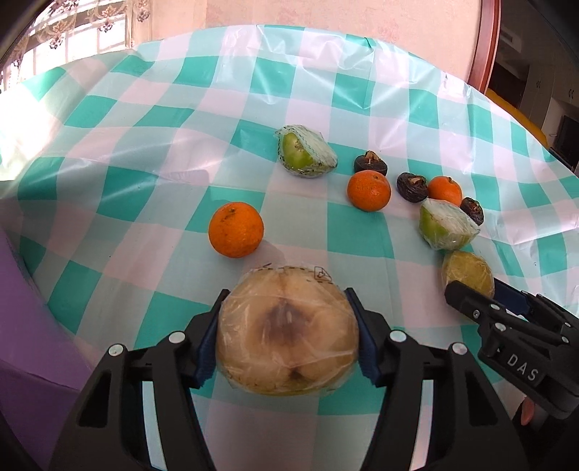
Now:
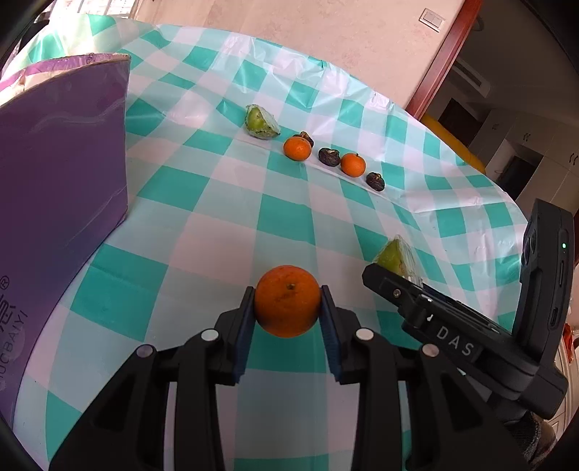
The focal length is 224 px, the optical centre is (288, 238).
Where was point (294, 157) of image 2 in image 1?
[367, 207]
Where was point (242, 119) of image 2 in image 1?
[275, 152]
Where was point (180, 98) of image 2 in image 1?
[171, 145]
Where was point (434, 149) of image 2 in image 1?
[522, 143]
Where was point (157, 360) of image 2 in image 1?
on the gripper
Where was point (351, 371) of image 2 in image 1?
on the gripper
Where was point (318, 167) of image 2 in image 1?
[402, 214]
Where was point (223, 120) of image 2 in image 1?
[246, 158]
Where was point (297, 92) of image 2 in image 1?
[345, 88]
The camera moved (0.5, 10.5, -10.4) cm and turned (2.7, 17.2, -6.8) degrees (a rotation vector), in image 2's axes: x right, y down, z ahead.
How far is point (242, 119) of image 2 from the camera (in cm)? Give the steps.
In image 1: (275, 152)
Lens distortion: too large to triangulate
Estimated depth ≈ 33.7 cm
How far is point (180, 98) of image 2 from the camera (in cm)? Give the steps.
In image 1: (171, 145)
Lens distortion: too large to triangulate
Estimated depth ≈ 24.9 cm
